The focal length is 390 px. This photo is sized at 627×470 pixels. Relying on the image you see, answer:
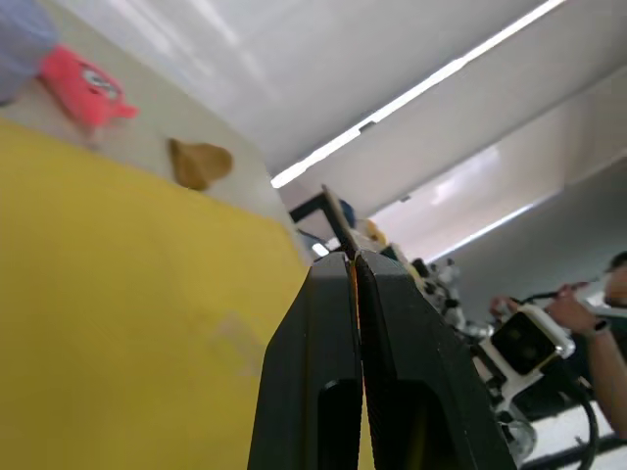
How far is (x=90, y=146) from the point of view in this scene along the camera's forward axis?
0.384 meters

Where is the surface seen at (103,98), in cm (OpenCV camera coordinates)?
(-22.1, -14.3, 40.9)

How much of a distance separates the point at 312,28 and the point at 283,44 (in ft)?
0.280

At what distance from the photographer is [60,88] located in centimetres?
37.2

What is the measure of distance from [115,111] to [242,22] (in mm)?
597

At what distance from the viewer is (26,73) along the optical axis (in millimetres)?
314

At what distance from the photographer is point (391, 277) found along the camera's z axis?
3.06 inches

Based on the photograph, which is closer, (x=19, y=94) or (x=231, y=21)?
(x=19, y=94)

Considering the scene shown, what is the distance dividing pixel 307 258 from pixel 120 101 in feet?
1.701

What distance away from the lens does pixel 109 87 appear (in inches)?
16.74

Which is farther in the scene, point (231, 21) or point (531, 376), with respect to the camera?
point (231, 21)

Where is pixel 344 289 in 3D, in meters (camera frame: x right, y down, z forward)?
(0.006, 0.011, 0.075)

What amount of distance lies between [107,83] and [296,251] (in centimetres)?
47.4

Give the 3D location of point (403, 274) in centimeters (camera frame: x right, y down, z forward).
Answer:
(1.9, 0.9, 8.0)

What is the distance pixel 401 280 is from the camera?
0.077 meters

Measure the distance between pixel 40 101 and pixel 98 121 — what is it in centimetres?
5.2

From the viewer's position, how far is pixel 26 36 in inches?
11.49

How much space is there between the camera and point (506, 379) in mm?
328

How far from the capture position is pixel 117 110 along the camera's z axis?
16.96 inches
